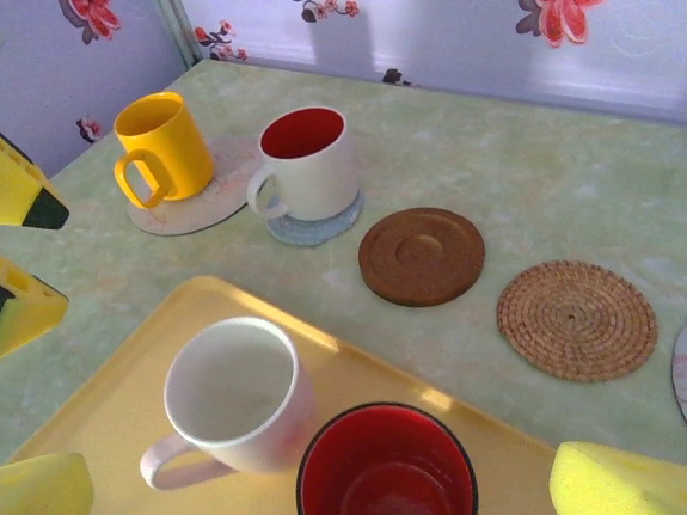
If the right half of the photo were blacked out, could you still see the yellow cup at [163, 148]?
Yes
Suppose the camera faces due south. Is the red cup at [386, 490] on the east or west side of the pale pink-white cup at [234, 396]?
West
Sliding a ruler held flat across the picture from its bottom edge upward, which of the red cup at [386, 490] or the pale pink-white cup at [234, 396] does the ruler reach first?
The red cup
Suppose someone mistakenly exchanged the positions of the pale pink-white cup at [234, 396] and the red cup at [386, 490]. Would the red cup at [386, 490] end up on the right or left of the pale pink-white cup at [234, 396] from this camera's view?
Left
